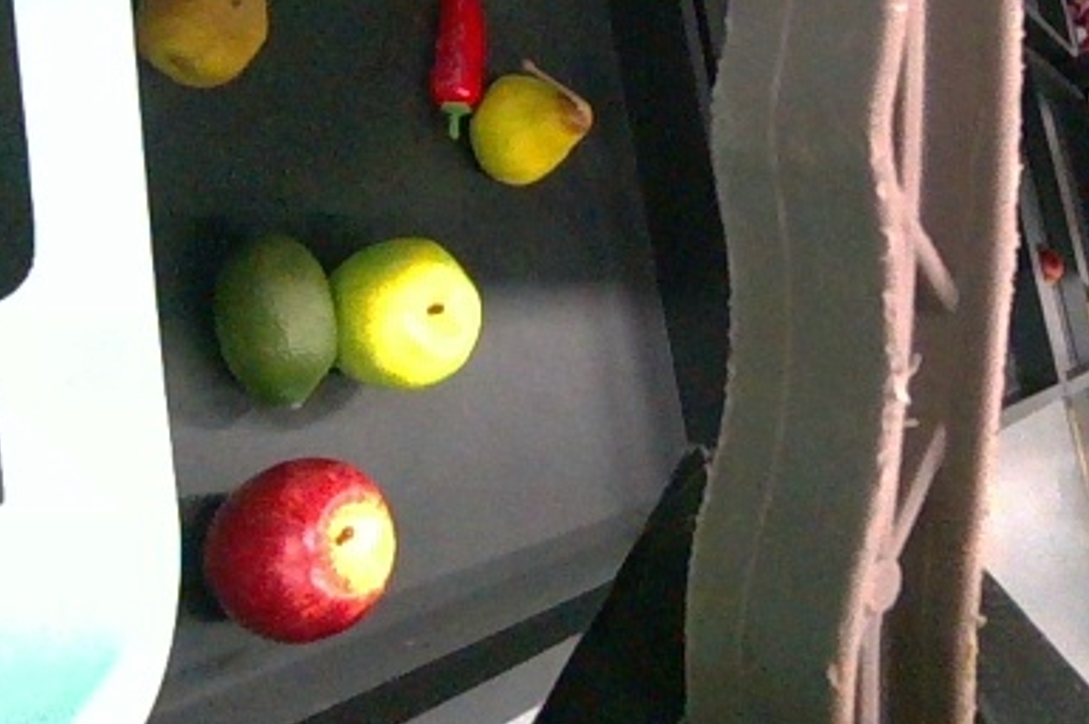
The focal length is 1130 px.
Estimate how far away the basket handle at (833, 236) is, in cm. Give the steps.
Physical span ≈ 1.8 cm
Endpoints: (725, 235), (1017, 239)
Apparent span = √((1017 - 725)² + (239 - 235)²) = 292 px
Depth = focal length × physical span / apparent span = 1130 × 1.8 / 292 = 7.0 cm
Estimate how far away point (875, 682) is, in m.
0.064
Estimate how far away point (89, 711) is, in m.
0.205
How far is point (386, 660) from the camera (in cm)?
56.8
